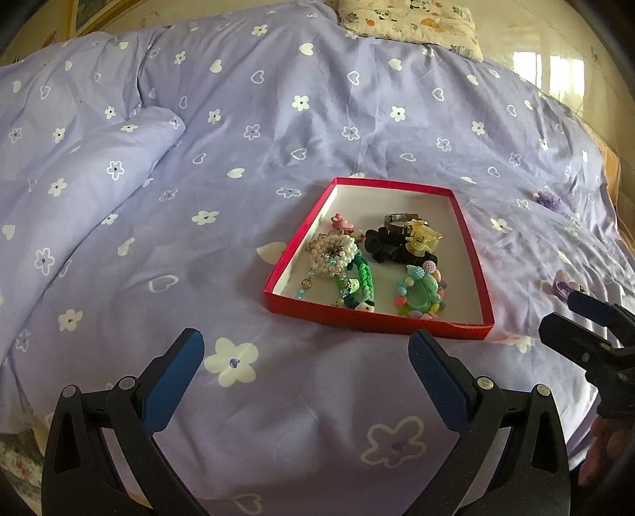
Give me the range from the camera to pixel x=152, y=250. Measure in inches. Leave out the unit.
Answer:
11.8
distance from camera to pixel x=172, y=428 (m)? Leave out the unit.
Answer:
0.127
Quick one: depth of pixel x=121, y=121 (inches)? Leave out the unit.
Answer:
19.7
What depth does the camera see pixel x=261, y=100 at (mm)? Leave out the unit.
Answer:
501
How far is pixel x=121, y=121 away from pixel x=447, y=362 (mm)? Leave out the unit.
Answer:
889
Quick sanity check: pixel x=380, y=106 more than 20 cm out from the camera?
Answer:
Yes
